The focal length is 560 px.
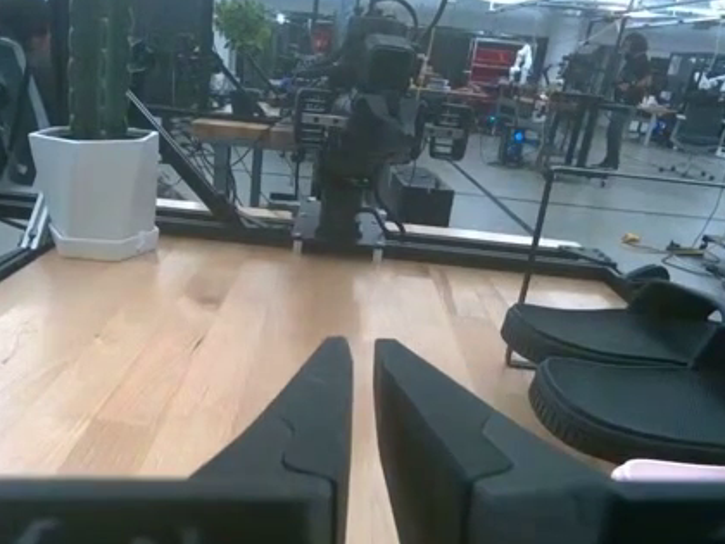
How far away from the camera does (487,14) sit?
180.79 inches

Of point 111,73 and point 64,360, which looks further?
point 111,73

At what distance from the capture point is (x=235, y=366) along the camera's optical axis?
1.495 ft

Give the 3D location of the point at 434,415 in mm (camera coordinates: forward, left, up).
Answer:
(78, -10, -19)

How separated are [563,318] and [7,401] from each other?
40.7 cm

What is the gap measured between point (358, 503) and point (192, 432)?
12.1 centimetres

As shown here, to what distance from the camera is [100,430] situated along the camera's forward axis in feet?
1.17

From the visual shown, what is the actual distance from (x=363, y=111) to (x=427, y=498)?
1.711 feet

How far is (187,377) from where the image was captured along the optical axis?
0.43 m

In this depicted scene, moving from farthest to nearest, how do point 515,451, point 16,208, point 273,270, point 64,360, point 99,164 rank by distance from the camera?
point 16,208 → point 273,270 → point 99,164 → point 64,360 → point 515,451

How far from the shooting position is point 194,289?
585mm

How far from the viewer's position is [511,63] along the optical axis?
4.58m

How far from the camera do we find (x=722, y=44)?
14.672ft

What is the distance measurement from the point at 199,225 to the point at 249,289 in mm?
184

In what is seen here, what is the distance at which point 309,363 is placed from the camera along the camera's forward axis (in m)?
0.09

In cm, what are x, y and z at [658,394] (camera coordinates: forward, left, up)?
(35.7, -17.8, -7.4)

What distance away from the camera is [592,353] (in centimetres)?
40.0

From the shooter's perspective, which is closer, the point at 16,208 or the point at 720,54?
the point at 16,208

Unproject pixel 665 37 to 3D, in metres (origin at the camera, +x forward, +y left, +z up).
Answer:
(4.539, -2.301, 1.794)

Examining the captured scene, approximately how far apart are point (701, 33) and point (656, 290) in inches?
195.85

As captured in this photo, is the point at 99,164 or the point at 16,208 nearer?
the point at 99,164

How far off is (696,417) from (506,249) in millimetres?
492

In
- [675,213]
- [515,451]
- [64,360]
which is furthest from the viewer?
[675,213]
